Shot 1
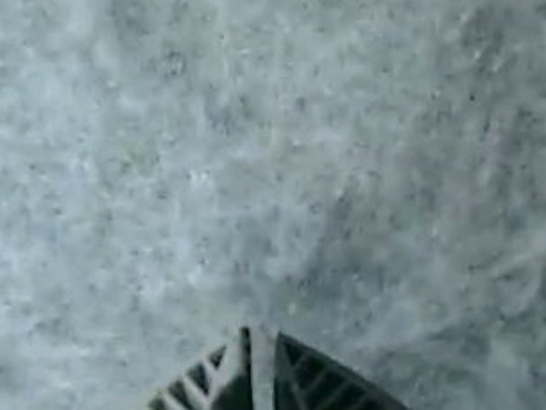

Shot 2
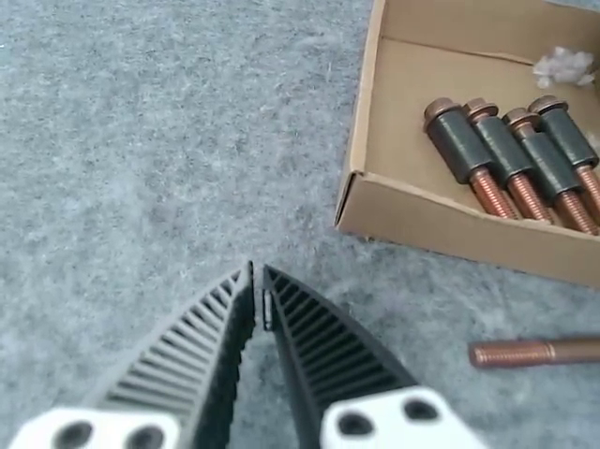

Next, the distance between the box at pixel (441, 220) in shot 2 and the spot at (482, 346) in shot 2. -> 53 mm.
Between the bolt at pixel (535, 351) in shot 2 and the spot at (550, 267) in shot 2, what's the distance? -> 37 mm.
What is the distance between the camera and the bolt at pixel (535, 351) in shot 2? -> 167 mm.
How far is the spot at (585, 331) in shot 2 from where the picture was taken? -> 178 mm.
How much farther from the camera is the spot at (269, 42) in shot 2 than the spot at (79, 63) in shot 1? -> 109 mm.
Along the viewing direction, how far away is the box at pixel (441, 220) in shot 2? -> 165 mm.
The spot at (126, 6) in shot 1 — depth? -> 155 mm.
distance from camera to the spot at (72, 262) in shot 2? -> 175 mm.
